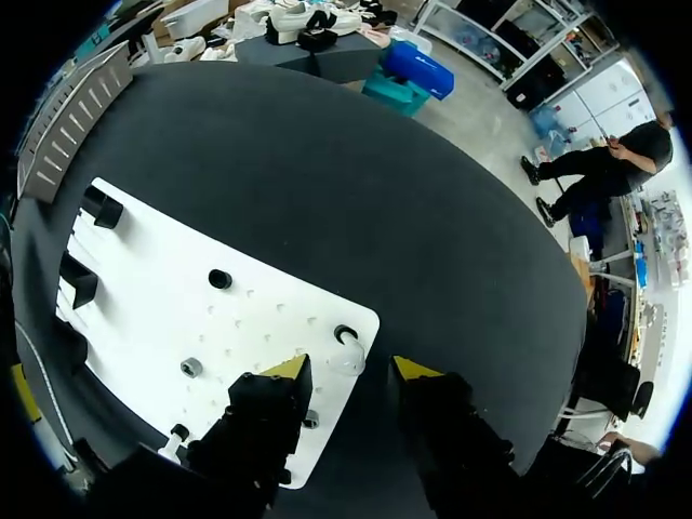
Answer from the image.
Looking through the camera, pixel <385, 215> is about 0.16 m away.
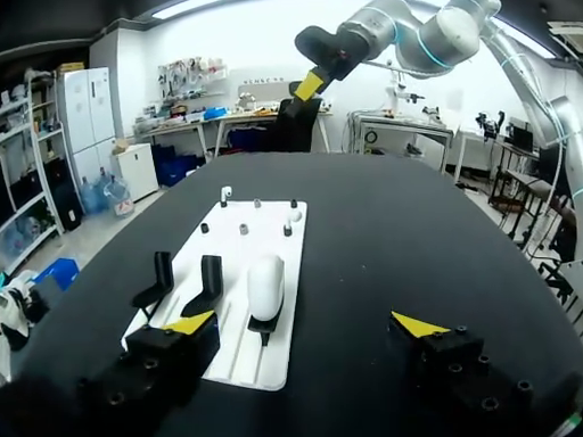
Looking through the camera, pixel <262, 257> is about 0.18 m away.
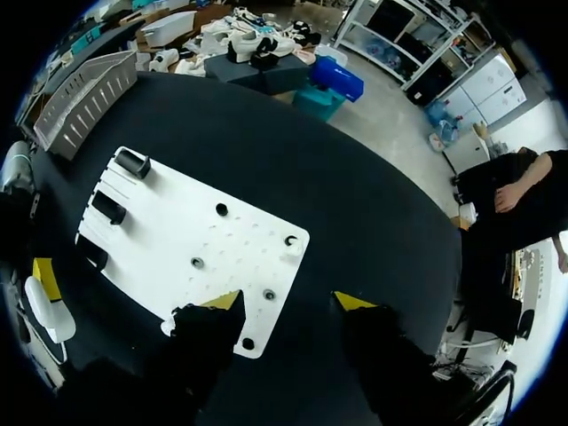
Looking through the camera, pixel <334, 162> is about 0.25 m away.
